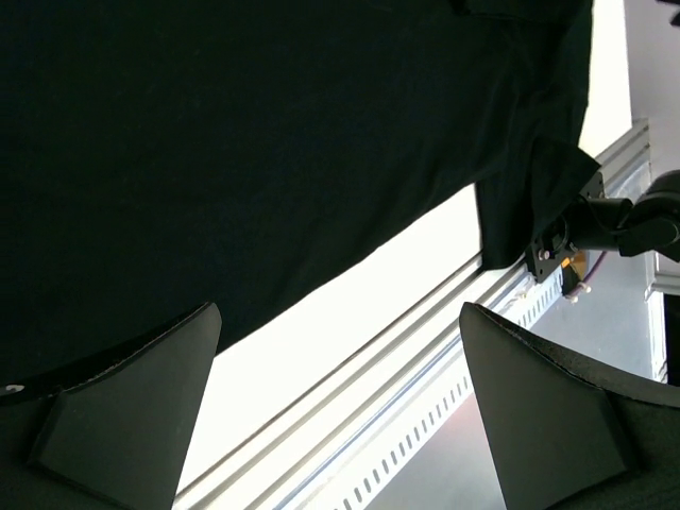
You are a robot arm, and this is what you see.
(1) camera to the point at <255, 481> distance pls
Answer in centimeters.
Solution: 28.3 cm.
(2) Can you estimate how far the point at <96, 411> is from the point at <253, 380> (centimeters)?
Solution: ~20.5 cm
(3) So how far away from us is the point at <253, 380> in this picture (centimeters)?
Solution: Close to 27.5 cm.
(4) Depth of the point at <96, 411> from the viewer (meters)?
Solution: It's 0.077 m away.
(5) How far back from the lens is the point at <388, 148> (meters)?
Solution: 0.323 m, roughly.
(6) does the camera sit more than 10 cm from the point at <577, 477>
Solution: No
